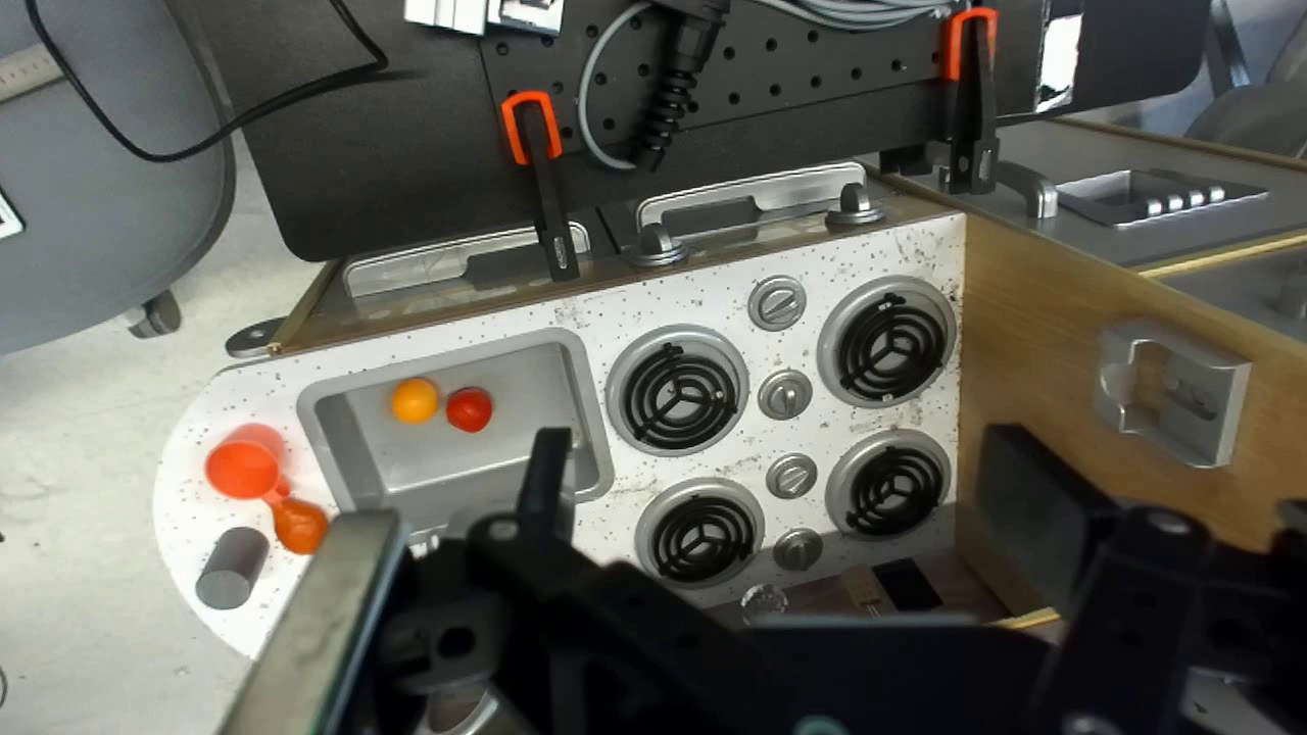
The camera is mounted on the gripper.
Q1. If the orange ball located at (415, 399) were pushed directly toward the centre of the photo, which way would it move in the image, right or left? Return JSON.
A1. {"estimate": "right"}

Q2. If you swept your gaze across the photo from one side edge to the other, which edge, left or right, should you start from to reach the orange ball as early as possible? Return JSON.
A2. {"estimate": "left"}

